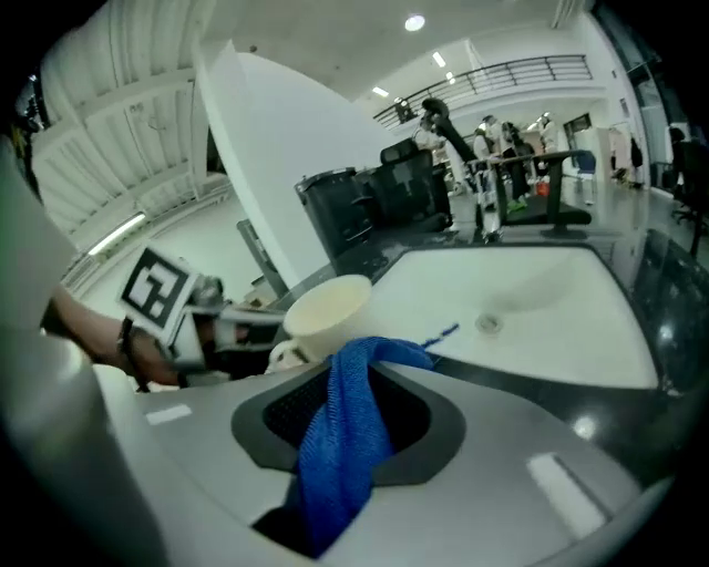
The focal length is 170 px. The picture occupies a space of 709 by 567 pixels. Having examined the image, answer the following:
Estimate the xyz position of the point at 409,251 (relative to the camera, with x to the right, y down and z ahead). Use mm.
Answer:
(152, -78, 444)

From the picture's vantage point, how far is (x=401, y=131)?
4.088 meters

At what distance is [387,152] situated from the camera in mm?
1236

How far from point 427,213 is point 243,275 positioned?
12.869 ft

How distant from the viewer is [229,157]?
64.0 centimetres

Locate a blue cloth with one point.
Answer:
[349,432]

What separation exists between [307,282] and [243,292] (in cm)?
386.2

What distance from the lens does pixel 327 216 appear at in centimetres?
118.5

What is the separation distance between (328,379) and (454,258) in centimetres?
35.1

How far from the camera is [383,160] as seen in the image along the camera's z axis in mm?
1282

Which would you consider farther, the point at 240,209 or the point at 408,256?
the point at 240,209

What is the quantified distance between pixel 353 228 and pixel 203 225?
145.03 inches

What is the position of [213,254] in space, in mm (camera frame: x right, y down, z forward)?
(-3093, -576, 3007)

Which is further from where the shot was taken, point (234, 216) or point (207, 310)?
point (234, 216)

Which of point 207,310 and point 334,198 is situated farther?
point 334,198

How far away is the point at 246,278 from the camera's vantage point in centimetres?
353.9

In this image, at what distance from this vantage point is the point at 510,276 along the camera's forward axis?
0.214 meters

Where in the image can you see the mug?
(324, 317)

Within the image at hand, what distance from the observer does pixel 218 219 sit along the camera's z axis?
3063 millimetres
